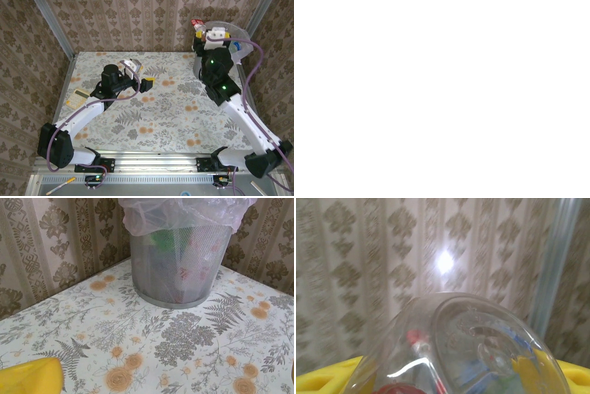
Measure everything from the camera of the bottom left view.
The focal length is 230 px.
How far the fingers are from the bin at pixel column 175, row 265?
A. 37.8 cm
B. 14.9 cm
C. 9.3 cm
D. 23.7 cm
A. 37.8 cm
